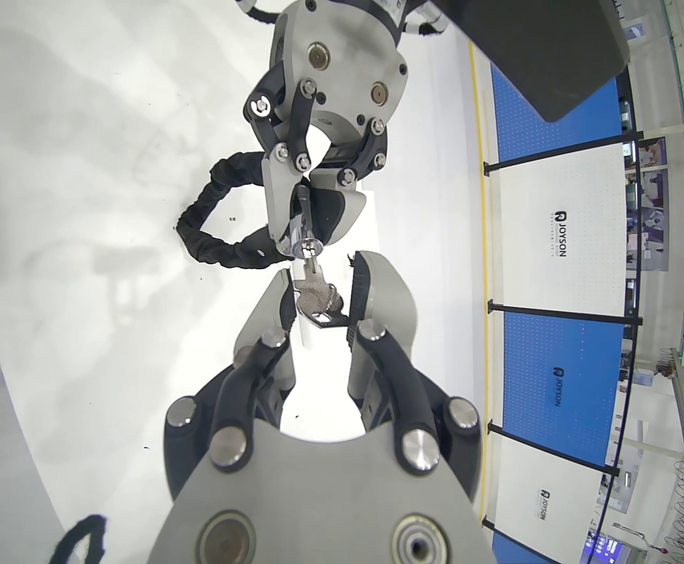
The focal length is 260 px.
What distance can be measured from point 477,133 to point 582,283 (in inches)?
68.13

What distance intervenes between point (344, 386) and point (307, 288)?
0.531m

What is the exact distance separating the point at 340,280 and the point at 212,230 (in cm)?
25.2

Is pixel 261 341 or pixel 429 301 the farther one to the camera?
pixel 429 301

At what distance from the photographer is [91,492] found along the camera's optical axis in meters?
0.299

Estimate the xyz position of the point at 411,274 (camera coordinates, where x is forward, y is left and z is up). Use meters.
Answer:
(1.764, -0.540, -0.010)

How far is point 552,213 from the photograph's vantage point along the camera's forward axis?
2277 mm

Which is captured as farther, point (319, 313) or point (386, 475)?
point (319, 313)

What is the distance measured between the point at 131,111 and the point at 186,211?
149 mm

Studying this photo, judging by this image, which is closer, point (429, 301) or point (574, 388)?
point (429, 301)

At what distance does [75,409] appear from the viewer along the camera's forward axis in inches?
11.56

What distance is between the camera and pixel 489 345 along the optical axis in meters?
2.816

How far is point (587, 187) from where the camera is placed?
204.9 centimetres

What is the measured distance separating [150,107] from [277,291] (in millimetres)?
395

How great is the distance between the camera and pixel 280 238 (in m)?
0.156

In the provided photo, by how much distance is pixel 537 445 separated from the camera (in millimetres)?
2553

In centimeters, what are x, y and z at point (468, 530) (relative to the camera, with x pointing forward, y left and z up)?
(4.6, -2.7, -5.1)

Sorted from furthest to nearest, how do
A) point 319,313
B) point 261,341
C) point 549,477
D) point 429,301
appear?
point 549,477 → point 429,301 → point 319,313 → point 261,341

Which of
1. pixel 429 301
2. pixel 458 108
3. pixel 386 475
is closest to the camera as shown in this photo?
pixel 386 475

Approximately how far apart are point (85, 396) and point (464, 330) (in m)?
2.594

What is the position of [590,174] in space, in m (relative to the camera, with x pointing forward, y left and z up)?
(2.013, -2.245, 0.858)

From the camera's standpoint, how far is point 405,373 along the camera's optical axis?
0.076 m

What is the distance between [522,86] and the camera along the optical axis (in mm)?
76
